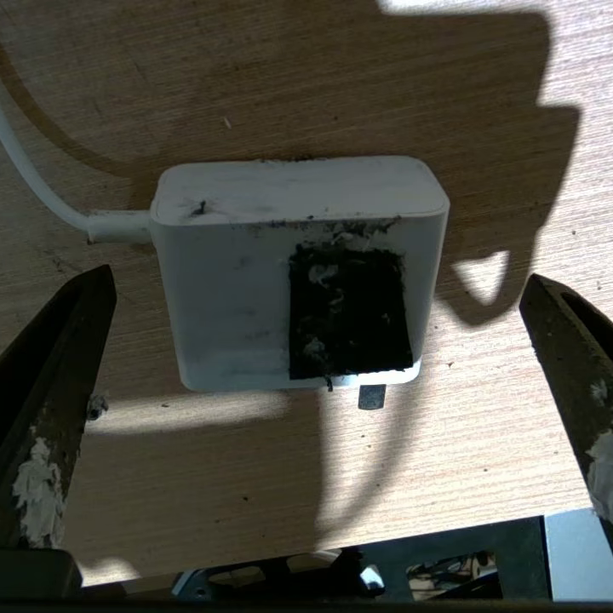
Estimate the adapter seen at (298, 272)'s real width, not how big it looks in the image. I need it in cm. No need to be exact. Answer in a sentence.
The width of the adapter seen at (298, 272) is 5 cm.
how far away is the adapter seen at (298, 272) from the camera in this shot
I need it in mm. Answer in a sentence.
The camera sees the adapter seen at (298, 272) at a depth of 108 mm.
